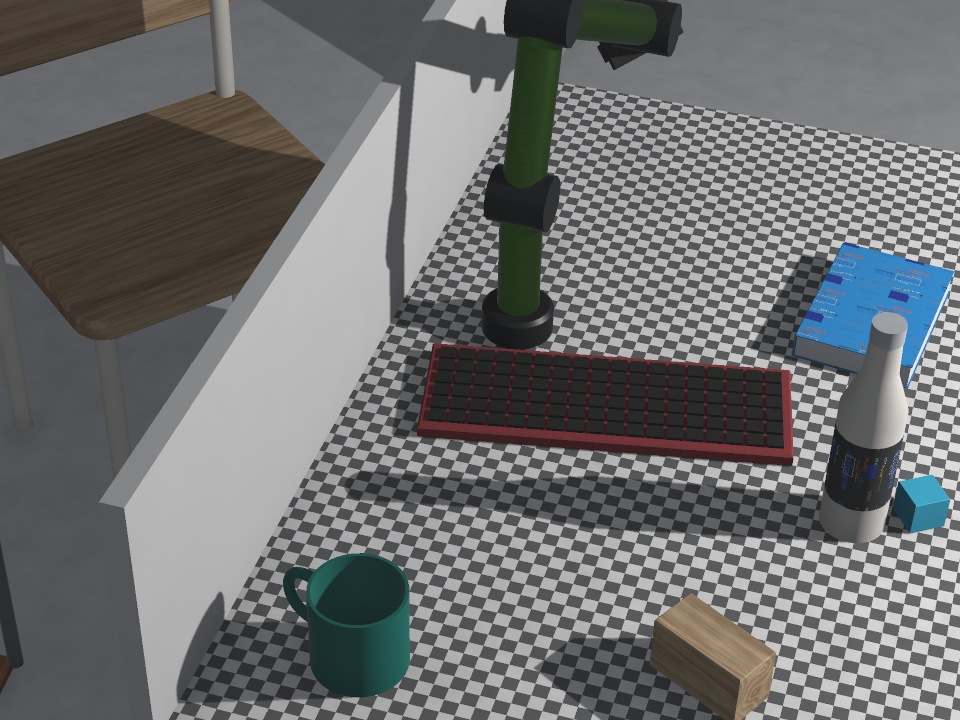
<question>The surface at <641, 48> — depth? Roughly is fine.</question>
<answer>approximately 2.0 m</answer>
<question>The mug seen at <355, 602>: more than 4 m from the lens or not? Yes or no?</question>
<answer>no</answer>
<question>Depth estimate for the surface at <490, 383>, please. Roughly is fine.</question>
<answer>approximately 1.9 m</answer>
